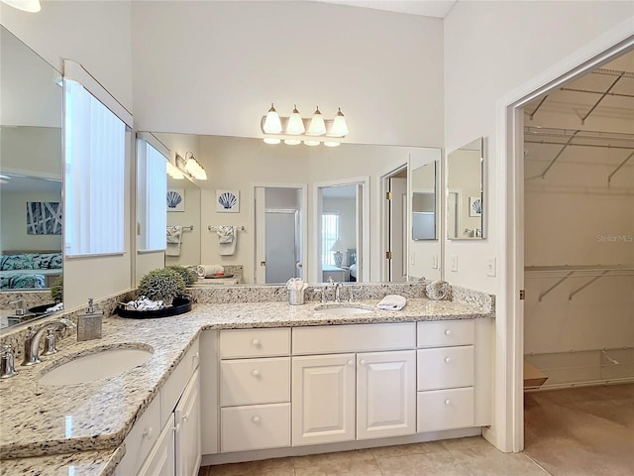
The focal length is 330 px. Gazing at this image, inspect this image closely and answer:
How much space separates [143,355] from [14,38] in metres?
1.25

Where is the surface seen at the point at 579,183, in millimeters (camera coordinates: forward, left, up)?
(2721, -2181, 449)

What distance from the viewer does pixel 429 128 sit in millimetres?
2463

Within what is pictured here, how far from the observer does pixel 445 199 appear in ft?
8.02

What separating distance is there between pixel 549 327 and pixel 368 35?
2733 mm

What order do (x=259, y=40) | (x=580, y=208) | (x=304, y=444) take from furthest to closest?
1. (x=580, y=208)
2. (x=259, y=40)
3. (x=304, y=444)

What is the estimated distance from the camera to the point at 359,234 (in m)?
2.46

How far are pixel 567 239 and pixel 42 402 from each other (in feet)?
11.0

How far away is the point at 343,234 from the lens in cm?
243

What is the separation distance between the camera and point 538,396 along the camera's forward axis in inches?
103

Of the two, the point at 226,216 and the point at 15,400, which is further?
the point at 226,216

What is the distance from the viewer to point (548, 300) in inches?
107

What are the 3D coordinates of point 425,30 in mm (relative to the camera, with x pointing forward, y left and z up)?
(2439, -810, 1549)

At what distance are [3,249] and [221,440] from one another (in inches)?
52.1

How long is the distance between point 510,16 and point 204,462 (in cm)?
296

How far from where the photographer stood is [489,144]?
78.2 inches

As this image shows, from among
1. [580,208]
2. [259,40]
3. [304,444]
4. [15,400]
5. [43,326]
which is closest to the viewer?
[15,400]

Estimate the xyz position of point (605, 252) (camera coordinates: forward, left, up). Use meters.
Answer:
(2.75, -2.43, -0.12)

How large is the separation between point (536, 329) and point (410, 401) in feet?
4.97

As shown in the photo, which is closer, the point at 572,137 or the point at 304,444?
the point at 304,444

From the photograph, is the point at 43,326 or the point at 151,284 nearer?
the point at 43,326

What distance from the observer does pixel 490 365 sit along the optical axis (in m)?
1.99

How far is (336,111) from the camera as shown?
7.72 feet
